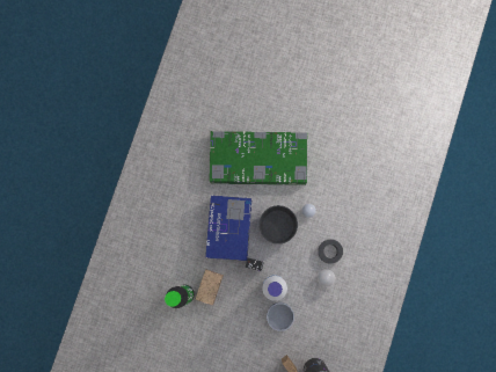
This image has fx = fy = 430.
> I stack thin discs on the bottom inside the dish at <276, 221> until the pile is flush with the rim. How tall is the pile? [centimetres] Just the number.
2.9
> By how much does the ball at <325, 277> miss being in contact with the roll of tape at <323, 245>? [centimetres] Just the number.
1.4
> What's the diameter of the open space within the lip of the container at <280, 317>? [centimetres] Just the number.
5.7
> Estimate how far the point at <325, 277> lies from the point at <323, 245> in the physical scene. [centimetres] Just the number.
7.5
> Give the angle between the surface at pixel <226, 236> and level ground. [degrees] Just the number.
0
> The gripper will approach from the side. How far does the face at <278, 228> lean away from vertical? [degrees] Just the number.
90
